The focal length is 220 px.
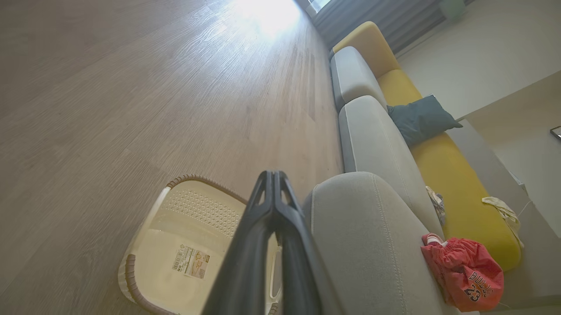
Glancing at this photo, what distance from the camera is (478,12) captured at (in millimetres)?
2583

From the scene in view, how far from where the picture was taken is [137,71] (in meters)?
0.599

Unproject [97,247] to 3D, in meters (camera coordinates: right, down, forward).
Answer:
(-0.327, 0.174, 0.375)

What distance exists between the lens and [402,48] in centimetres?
328.7

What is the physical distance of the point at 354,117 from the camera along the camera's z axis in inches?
62.44

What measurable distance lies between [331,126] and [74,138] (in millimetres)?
1471

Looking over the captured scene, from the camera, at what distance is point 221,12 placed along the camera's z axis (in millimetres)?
1129

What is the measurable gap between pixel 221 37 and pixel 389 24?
3118 mm

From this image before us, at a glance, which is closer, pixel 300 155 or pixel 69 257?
pixel 69 257

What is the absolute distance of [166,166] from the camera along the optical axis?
0.539 m

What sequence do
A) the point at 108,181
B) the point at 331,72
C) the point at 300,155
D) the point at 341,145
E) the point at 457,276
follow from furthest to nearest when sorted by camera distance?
the point at 331,72, the point at 341,145, the point at 300,155, the point at 457,276, the point at 108,181

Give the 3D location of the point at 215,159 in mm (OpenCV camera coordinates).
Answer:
(-195, 25, 663)

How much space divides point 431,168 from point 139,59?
1811mm

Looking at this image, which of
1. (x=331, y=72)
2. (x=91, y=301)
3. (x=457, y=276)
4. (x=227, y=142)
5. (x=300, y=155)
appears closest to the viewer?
(x=91, y=301)

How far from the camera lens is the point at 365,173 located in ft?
2.334

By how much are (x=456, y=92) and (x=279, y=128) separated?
2.222 metres

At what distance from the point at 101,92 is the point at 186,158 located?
251 mm

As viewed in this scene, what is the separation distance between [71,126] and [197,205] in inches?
12.02

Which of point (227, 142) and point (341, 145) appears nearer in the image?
point (227, 142)

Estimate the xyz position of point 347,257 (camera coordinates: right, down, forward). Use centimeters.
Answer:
(17.7, 27.0, 54.6)

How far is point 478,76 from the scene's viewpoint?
82.15 inches

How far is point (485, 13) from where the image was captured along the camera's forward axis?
8.122 feet

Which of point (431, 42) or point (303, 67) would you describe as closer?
point (303, 67)
